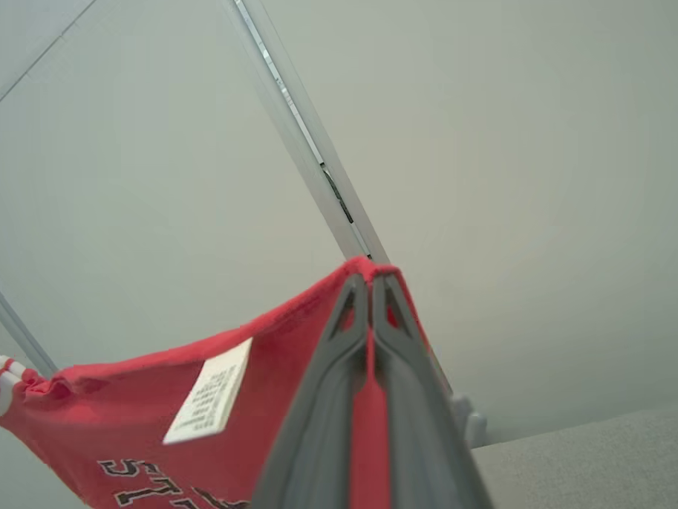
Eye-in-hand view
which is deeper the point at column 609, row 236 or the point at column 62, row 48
the point at column 62, row 48
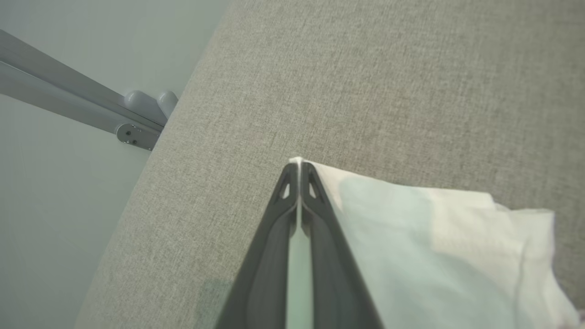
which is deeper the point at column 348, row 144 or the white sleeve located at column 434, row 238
the point at column 348, row 144
